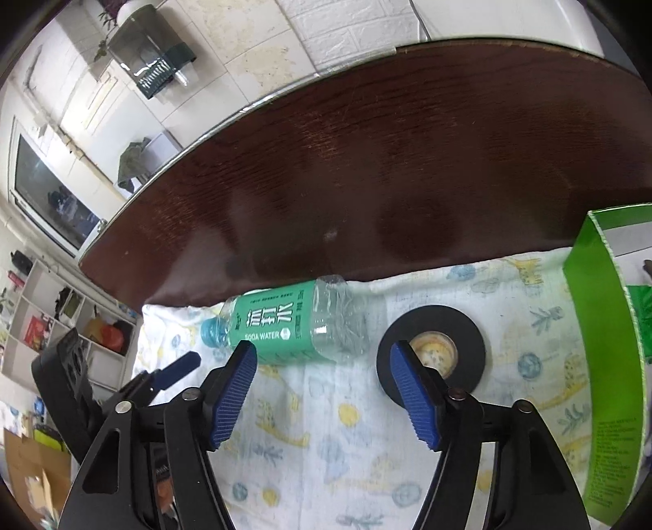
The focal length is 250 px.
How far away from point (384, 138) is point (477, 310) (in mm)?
140

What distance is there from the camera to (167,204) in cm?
15.1

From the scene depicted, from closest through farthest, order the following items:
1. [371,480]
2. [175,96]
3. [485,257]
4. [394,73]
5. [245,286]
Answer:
1. [394,73]
2. [371,480]
3. [485,257]
4. [245,286]
5. [175,96]

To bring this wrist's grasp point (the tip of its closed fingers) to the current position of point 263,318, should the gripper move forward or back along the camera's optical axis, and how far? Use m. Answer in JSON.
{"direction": "forward", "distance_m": 0.049}

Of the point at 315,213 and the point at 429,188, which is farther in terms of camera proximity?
the point at 315,213

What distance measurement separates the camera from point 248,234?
0.171m

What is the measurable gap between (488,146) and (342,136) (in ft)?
0.243

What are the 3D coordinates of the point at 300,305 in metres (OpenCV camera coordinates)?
(-0.016, 0.018, 0.168)

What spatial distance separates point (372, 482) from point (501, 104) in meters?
0.236

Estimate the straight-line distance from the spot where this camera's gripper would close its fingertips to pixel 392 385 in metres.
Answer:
0.059

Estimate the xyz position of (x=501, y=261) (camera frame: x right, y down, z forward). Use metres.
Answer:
(0.132, -0.013, 0.153)

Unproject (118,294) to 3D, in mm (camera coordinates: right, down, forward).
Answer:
(-346, 27, 317)

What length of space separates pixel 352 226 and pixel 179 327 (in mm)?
293

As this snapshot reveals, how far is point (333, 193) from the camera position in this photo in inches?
5.31

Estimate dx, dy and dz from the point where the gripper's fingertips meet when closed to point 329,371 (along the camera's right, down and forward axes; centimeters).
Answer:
(0.3, 3.8, 6.2)

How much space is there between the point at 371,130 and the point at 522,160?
0.085 m

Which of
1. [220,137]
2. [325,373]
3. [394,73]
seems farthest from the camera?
[325,373]

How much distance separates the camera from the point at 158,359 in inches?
11.86

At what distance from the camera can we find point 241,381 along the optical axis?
93 mm

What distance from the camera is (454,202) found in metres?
0.126

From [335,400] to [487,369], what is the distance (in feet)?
0.378

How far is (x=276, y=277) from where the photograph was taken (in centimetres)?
21.1

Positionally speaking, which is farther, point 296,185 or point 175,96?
point 175,96

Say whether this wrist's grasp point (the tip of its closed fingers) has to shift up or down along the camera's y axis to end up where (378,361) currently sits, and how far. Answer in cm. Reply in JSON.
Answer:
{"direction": "down", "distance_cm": 2.0}

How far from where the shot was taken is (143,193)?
0.463ft

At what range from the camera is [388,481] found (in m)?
0.127
